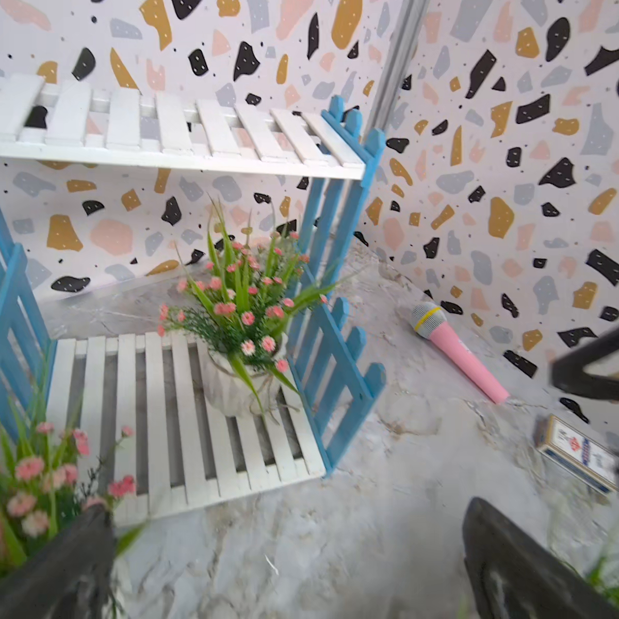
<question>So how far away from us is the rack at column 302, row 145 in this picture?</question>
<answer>It's roughly 0.253 m from the lens.</answer>
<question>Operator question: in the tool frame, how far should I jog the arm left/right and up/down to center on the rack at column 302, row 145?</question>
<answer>To center the rack at column 302, row 145 on the tool axis, the gripper moves 0.011 m right and 0.081 m up.</answer>
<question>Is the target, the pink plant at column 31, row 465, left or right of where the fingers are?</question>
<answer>Left, no doubt.</answer>
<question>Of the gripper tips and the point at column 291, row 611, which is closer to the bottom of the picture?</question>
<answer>The point at column 291, row 611 is closer to the bottom edge than the gripper tips.</answer>
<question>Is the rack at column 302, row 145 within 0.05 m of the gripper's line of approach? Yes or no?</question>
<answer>no</answer>
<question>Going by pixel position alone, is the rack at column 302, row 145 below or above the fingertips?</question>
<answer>In the picture, the rack at column 302, row 145 is above the fingertips.</answer>
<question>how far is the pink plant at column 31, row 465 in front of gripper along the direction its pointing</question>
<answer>The pink plant at column 31, row 465: 0.074 m.</answer>
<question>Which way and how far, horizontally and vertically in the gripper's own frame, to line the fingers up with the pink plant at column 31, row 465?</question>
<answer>It's 0.140 m left and 0.063 m down in the gripper's frame.</answer>
